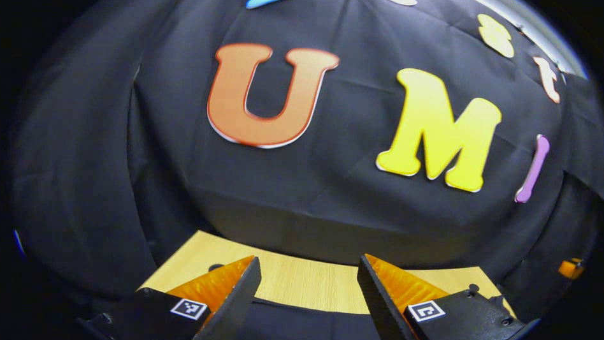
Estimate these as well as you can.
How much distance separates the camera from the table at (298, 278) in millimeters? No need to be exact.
460 mm.
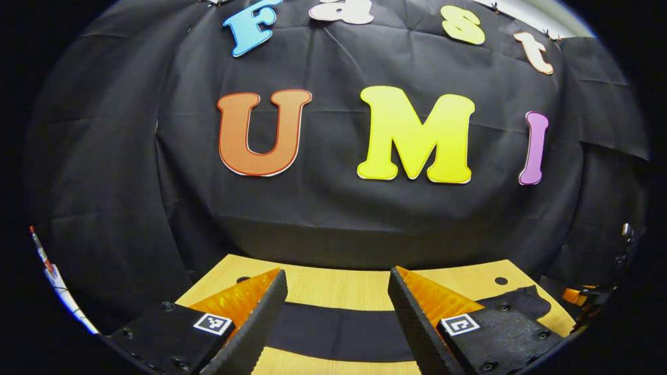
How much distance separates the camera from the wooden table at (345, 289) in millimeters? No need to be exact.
543 mm.
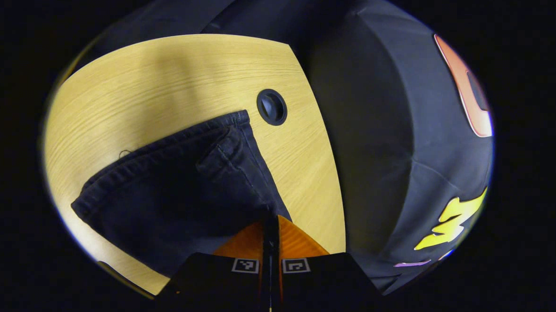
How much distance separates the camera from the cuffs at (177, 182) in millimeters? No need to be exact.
97 mm.
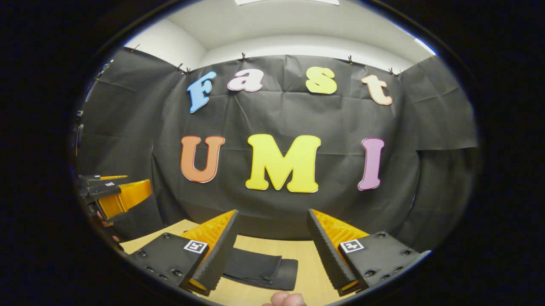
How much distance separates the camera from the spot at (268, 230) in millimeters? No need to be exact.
628 mm.
